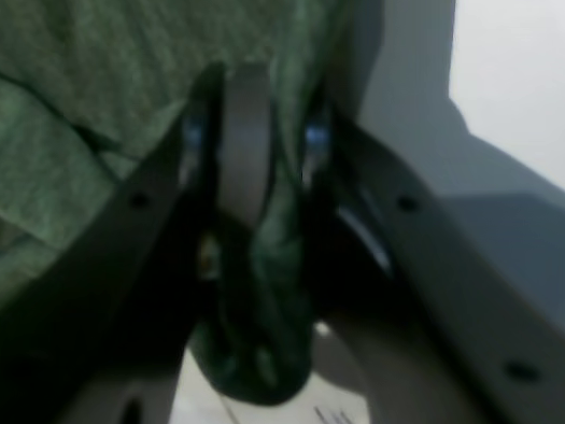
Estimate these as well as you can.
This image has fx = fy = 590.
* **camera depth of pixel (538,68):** 9.4 centimeters
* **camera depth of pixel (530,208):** 10.5 centimeters
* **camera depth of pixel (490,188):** 10.8 centimeters
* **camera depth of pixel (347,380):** 14.9 centimeters
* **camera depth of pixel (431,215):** 8.1 centimeters
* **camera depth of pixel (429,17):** 10.1 centimeters
